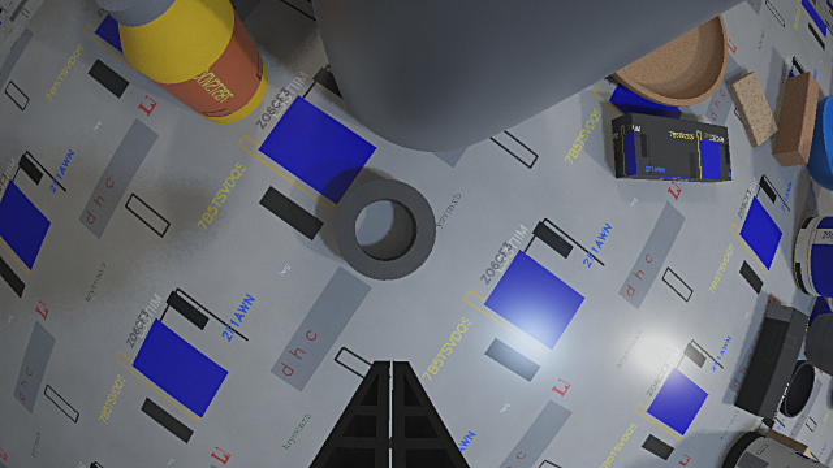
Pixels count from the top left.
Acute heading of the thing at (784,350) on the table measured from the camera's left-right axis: 69°
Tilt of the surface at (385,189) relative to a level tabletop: 0°
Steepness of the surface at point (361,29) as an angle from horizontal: 89°
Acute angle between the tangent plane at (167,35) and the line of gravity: 25°
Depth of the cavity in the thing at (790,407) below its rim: 2.2 cm
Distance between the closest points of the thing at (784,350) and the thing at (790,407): 1.1 cm
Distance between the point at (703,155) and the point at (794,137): 13.0 cm
